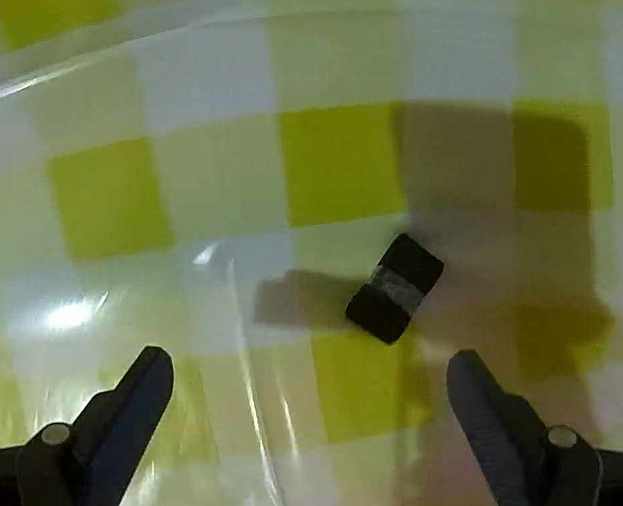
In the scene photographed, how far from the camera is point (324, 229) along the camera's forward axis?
18.6cm

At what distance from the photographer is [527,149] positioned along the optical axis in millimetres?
164

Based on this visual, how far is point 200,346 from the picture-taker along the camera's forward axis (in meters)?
0.184

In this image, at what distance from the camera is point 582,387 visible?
0.186 m

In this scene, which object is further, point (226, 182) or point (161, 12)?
point (226, 182)

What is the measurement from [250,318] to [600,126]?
0.191 meters

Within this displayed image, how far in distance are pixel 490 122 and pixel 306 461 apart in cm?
17.9

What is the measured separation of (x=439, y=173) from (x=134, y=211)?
0.136 m

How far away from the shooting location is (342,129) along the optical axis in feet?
0.536

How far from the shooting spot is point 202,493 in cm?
17.6

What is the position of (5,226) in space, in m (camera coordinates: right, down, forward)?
(-0.149, -0.012, 0.159)

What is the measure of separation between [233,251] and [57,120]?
9.9 centimetres

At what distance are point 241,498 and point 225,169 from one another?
0.158 metres

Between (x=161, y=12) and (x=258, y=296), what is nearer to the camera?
(x=161, y=12)

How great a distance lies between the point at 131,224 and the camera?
17.1 cm

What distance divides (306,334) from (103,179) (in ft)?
0.380

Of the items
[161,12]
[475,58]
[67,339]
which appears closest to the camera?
[161,12]

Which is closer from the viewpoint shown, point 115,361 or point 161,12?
point 161,12

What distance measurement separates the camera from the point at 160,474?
0.175 m

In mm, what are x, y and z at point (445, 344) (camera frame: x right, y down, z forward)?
(66, 45, 192)

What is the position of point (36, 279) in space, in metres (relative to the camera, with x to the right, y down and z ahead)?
(-0.138, 0.014, 0.172)

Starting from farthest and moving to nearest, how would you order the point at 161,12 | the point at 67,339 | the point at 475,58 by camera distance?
1. the point at 67,339
2. the point at 475,58
3. the point at 161,12

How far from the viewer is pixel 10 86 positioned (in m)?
0.126
